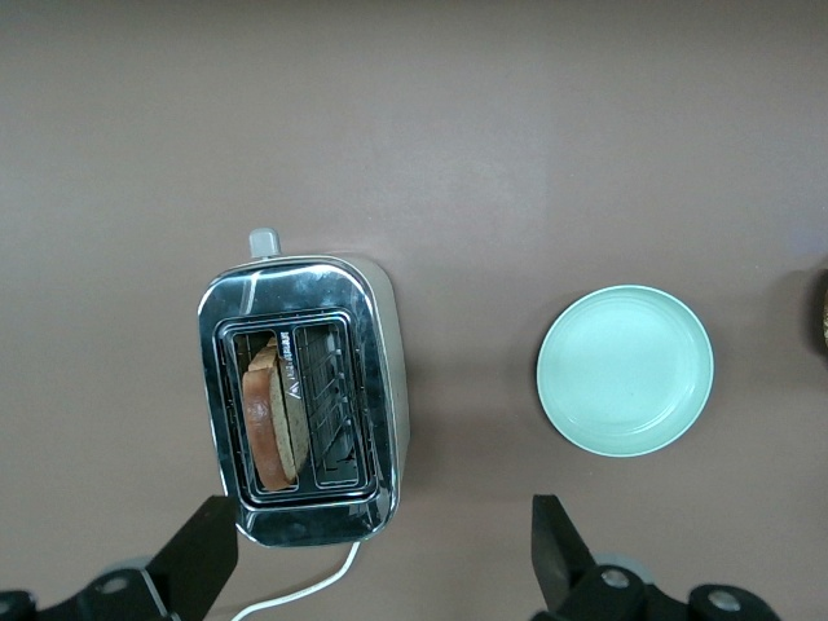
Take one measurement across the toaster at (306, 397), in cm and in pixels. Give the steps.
Real size ~ 24.6 cm
Edges: (292, 257), (321, 544)
Apparent size = sqrt((321 - 292)**2 + (544 - 257)**2) = 288 px
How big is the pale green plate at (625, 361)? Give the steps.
Real size ~ 19.9 cm
Edges: (537, 370), (713, 370)
Apparent size = 713 - 537 = 176 px
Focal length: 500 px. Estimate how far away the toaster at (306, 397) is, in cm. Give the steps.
Distance = focal length * real size / apparent size = 500 * 24.6 / 288 = 42.7 cm
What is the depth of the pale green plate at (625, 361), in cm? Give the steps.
Distance = focal length * real size / apparent size = 500 * 19.9 / 176 = 56.5 cm
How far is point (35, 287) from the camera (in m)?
0.60
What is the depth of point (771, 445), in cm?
59.1
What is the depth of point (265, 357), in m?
0.41
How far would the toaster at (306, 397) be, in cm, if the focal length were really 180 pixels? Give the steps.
Distance = focal length * real size / apparent size = 180 * 24.6 / 288 = 15.4 cm
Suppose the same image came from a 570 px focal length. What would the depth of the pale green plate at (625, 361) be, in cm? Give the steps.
Distance = focal length * real size / apparent size = 570 * 19.9 / 176 = 64.4 cm
